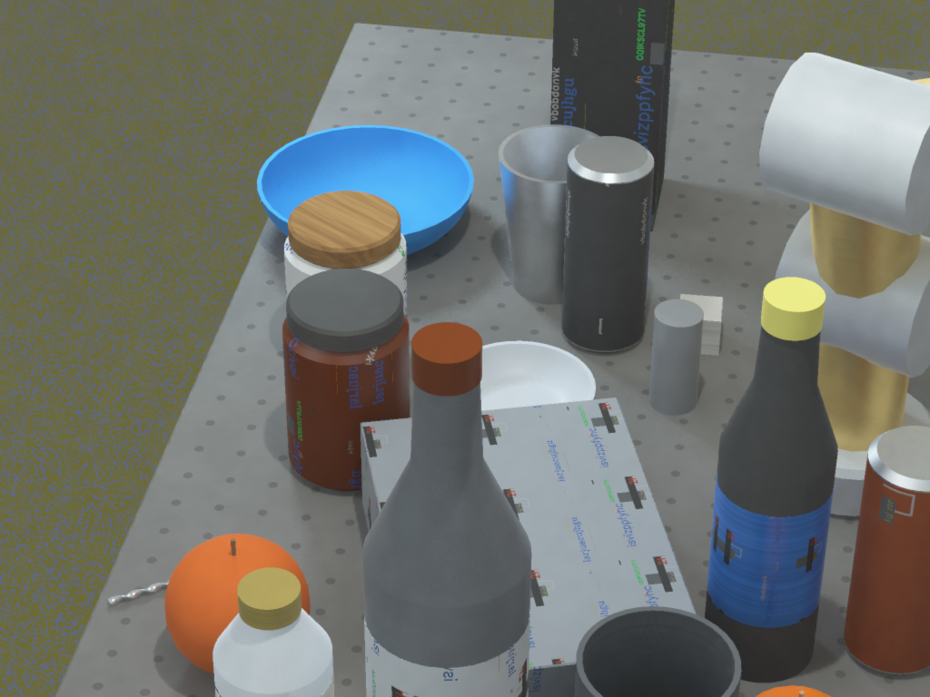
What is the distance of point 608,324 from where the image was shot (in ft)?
4.836

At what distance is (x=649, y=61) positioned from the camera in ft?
5.027

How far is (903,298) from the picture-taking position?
1276 mm

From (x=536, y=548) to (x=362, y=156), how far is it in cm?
47.9

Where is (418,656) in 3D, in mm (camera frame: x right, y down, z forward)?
(-21, 137, 1041)

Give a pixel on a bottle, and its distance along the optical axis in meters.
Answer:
(272, 643), 1.107 meters

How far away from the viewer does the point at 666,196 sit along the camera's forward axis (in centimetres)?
164.6

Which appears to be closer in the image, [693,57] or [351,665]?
[351,665]

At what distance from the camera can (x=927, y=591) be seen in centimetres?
121.6

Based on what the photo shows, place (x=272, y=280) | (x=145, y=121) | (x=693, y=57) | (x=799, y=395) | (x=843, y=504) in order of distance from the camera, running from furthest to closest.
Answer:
(x=145, y=121), (x=693, y=57), (x=272, y=280), (x=843, y=504), (x=799, y=395)

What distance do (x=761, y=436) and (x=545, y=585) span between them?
14.3cm

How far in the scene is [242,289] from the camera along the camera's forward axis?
5.082ft

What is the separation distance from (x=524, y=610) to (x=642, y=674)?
0.426ft

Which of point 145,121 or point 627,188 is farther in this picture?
point 145,121

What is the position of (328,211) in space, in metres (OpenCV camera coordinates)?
(-0.084, -0.084, 1.432)

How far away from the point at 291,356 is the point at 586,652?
30.0 cm

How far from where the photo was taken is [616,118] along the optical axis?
1561 mm

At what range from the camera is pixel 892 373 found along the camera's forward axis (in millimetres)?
1328
